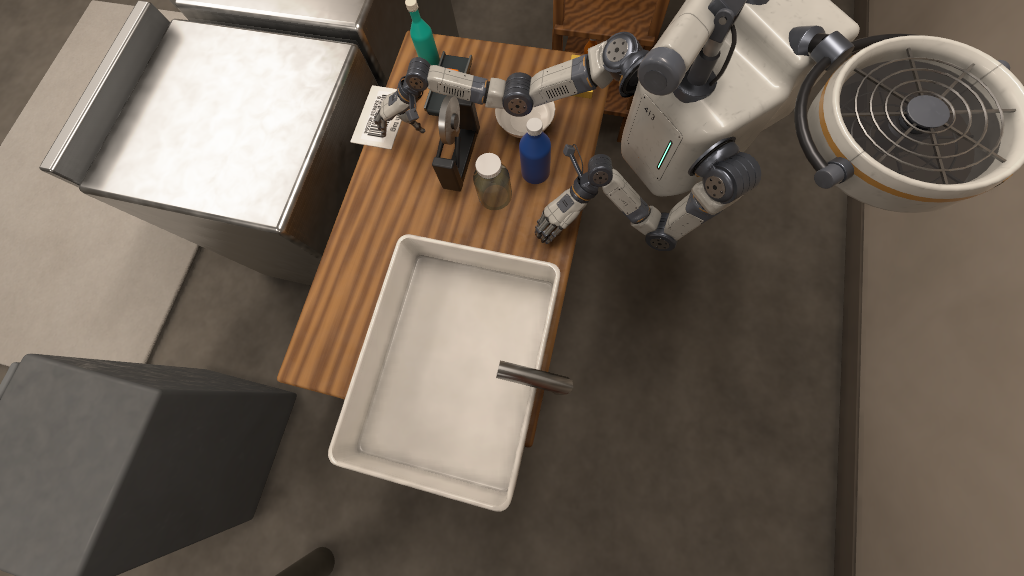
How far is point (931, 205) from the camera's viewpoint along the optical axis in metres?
0.622

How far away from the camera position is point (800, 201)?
77.67 inches

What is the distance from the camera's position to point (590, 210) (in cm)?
203.8

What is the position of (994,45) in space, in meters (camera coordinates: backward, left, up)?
(-1.373, -1.637, 0.823)

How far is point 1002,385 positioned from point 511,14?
2.670 meters

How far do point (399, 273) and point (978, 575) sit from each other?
1.753 m

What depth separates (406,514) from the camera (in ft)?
5.665

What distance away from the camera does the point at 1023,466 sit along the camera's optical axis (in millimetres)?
1045

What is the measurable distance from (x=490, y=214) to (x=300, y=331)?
2.065 feet

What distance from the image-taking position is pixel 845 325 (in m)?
1.785

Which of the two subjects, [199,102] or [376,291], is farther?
[199,102]

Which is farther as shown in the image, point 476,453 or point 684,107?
point 476,453

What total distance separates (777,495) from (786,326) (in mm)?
711

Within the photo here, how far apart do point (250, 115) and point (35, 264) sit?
1987mm

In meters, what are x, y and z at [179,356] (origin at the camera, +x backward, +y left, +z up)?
(-1.987, 1.632, -0.336)

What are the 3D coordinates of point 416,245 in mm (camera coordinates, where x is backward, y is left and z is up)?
(-1066, 251, 112)

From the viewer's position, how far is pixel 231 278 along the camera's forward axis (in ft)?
6.821

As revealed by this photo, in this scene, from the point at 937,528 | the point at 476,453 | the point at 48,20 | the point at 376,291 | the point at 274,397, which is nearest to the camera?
the point at 476,453

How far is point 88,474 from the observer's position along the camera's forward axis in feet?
3.784

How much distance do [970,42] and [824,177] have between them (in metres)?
1.604

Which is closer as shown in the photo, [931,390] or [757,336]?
[931,390]

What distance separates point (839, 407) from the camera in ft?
5.636

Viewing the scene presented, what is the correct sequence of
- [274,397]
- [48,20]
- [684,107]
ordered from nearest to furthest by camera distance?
[684,107]
[274,397]
[48,20]
